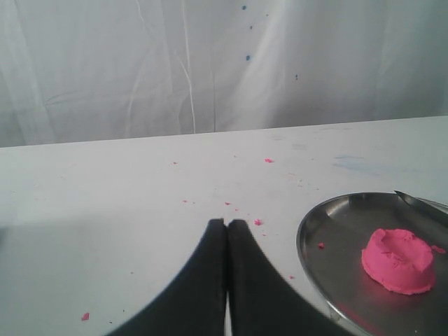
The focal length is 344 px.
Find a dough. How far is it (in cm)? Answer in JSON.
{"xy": [398, 261], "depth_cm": 35.0}
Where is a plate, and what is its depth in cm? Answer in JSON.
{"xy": [329, 238], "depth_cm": 43.3}
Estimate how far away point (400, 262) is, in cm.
34.9
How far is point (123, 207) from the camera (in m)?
0.51
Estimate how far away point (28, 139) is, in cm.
85.3
